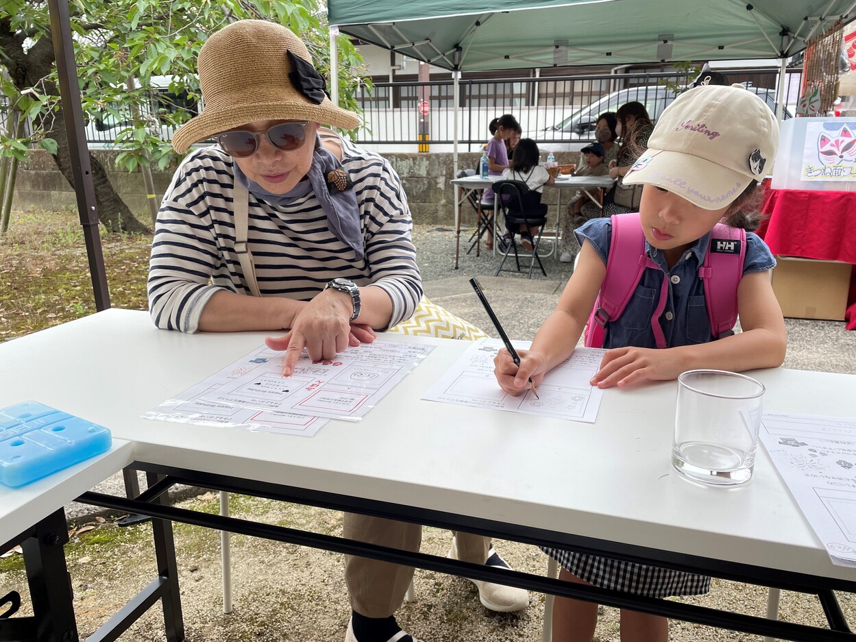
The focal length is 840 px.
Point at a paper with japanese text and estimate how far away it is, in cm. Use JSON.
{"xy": [325, 381], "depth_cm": 116.5}
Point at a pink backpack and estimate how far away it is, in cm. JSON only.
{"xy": [639, 261], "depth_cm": 139.6}
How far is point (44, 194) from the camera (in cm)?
542.0
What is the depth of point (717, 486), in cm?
90.4
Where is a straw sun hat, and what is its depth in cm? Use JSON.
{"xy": [258, 83], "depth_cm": 131.4}
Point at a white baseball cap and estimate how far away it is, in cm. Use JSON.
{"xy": [710, 144], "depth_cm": 123.0}
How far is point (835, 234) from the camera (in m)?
3.314
